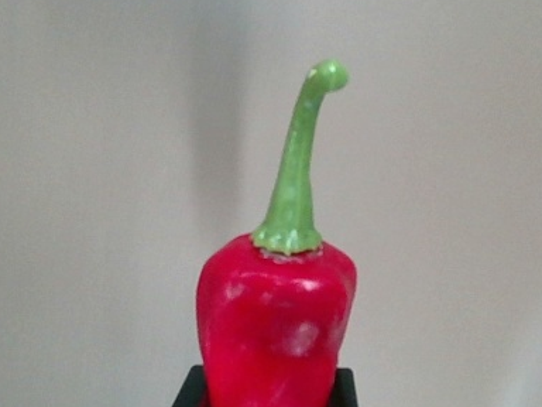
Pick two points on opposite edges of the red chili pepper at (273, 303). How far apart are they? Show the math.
True span ≈ 4.0 cm
Endpoints: (196, 303), (352, 303)
Apparent span = 352 - 196 = 156 px
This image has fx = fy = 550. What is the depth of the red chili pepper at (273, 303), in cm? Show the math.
Distance = focal length * true span / apparent span = 550 * 4.0 / 156 = 14.1 cm
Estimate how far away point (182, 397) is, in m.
0.14
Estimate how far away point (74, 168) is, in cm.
33.5
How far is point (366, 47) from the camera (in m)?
0.35
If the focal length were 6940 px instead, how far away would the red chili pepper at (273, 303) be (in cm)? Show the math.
Distance = focal length * true span / apparent span = 6940 * 4.0 / 156 = 177.9 cm
